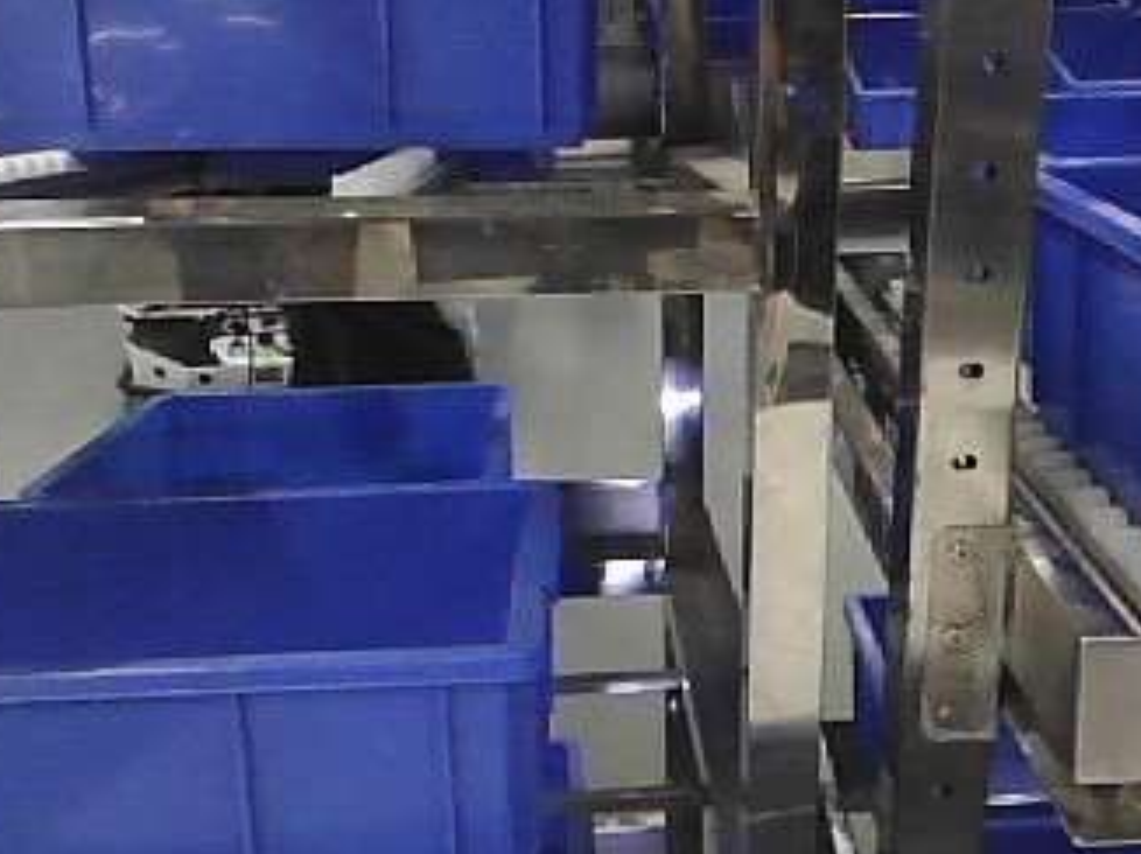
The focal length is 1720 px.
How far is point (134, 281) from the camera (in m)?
0.756
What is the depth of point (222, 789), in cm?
86.0
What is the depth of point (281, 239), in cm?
74.5
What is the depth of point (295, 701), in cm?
84.2
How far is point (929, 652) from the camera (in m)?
0.884
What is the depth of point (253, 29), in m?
1.114
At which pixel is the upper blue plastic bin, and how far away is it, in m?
(15, 8), 1.114 m
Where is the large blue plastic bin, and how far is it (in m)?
(117, 733), 0.851 m
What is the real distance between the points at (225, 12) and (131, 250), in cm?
42.6
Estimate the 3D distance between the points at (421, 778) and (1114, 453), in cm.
43.1
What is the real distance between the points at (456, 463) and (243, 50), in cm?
54.3
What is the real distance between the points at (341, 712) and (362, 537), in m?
0.324
